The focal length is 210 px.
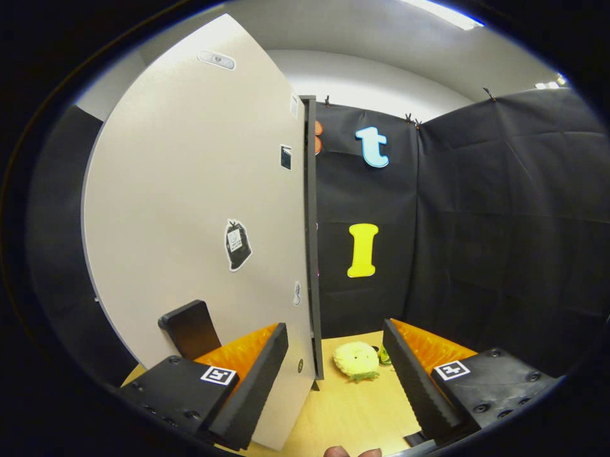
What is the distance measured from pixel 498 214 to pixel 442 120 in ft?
2.278

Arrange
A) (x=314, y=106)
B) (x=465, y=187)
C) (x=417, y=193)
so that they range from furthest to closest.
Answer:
(x=417, y=193) → (x=465, y=187) → (x=314, y=106)

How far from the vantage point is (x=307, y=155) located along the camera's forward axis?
39.6cm

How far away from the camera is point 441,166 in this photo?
0.907m

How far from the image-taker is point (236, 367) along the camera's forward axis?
0.082 metres

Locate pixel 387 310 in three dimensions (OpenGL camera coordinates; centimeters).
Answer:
(47.1, -55.2, -105.5)

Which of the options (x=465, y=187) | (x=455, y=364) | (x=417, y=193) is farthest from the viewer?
(x=417, y=193)

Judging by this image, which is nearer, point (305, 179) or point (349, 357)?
point (305, 179)

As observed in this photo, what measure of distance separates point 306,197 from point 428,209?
3.016 ft

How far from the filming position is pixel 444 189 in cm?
89.7

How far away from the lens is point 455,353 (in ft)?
0.230

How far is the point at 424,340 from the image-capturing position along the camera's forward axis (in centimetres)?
9.4

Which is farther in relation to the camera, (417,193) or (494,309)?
(417,193)

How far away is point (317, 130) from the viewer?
3.160 feet

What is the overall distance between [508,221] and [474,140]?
18.79 inches

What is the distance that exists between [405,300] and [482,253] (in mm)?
583

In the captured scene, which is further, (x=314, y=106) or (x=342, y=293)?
(x=342, y=293)

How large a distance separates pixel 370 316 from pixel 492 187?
1.002 m

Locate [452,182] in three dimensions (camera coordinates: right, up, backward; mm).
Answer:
(733, 282, -842)

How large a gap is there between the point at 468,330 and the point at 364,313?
1.942 feet

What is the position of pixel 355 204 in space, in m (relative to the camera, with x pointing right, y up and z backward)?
(0.248, 0.141, -1.007)

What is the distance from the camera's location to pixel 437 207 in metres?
0.953

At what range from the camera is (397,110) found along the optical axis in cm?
104.5
